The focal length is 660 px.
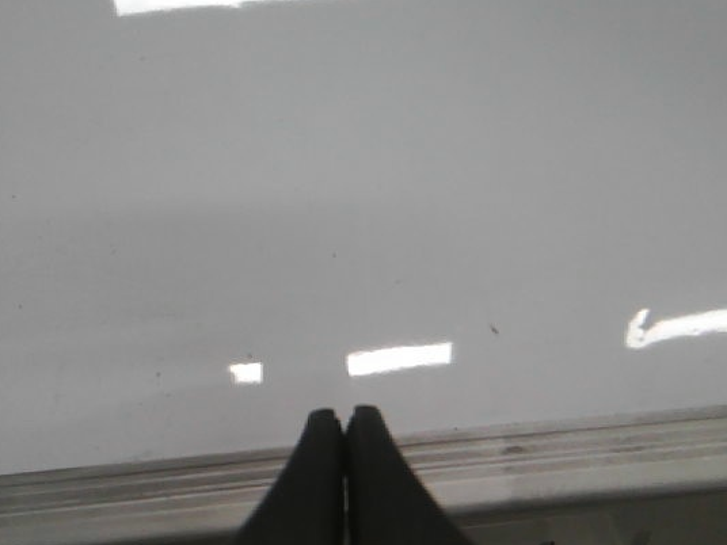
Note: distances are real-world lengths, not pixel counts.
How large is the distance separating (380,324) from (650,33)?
4.24 inches

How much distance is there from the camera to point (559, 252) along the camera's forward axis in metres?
0.177

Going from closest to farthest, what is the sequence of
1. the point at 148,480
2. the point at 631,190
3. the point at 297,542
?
the point at 297,542
the point at 148,480
the point at 631,190

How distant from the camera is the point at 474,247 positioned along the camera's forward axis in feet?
0.573

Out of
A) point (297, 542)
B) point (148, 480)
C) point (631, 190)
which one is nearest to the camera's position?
point (297, 542)

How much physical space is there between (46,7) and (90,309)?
7.7 centimetres

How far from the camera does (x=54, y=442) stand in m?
0.159

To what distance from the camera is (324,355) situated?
16.8cm

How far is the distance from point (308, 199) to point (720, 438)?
0.123m

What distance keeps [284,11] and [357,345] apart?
8.8 cm

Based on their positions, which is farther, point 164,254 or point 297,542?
point 164,254

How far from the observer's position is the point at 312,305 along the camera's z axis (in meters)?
0.169

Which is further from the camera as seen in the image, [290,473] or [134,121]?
[134,121]

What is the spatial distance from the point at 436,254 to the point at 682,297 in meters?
0.067

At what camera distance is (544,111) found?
0.588 feet

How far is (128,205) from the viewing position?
0.165m

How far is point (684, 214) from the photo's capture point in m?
0.181

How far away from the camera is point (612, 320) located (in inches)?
6.98

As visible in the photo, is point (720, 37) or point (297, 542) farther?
point (720, 37)

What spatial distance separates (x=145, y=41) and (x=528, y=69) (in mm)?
100

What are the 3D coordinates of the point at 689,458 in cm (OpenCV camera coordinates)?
(8.3, 4.8, 17.4)

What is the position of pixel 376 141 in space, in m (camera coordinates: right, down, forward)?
(0.003, -0.034, 0.174)

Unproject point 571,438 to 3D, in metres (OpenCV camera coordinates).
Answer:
(0.053, 0.043, 0.172)
